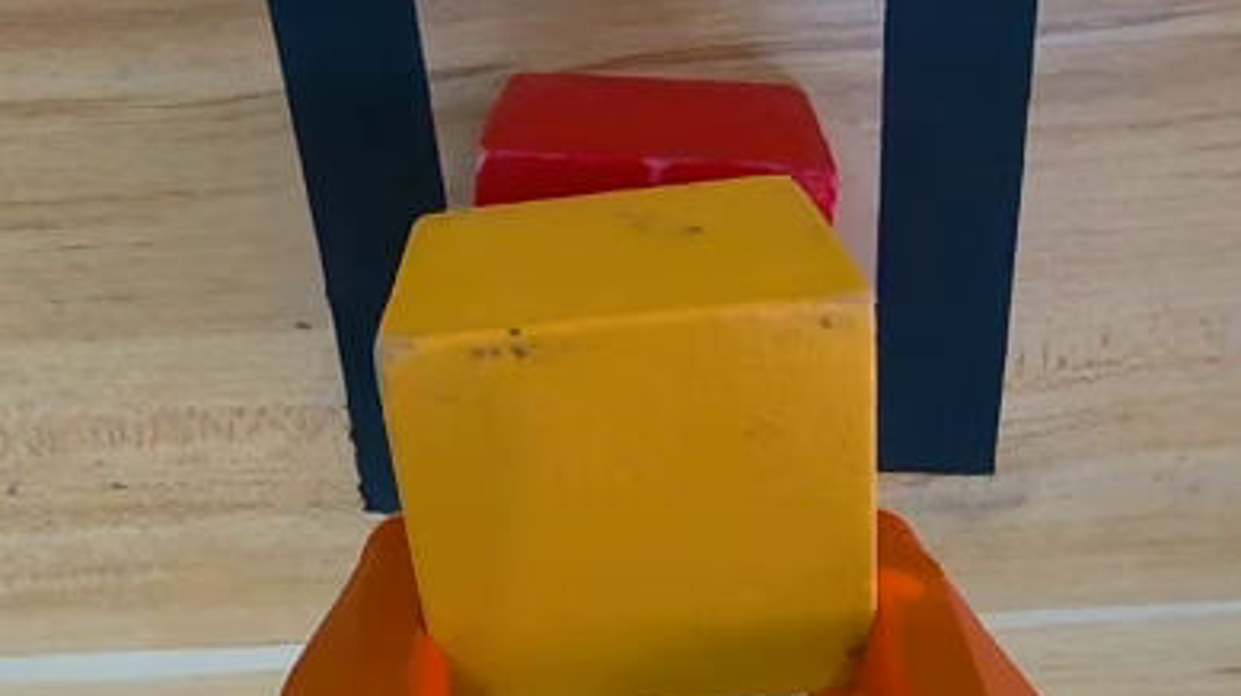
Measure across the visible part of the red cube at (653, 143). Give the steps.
True size ≈ 3.9 cm
Endpoints: (482, 136), (830, 152)
Apparent size = √((830 − 482)² + (152 − 136)²) = 348 px
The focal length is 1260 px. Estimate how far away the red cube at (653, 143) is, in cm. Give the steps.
Distance from the camera = focal length × true size / apparent size = 1260 × 3.9 / 348 = 14.1 cm
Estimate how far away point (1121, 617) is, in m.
0.213
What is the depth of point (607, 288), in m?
0.109
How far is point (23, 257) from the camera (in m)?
0.187
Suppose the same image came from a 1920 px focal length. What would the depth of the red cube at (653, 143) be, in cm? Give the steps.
Distance from the camera = focal length × true size / apparent size = 1920 × 3.9 / 348 = 21.5 cm
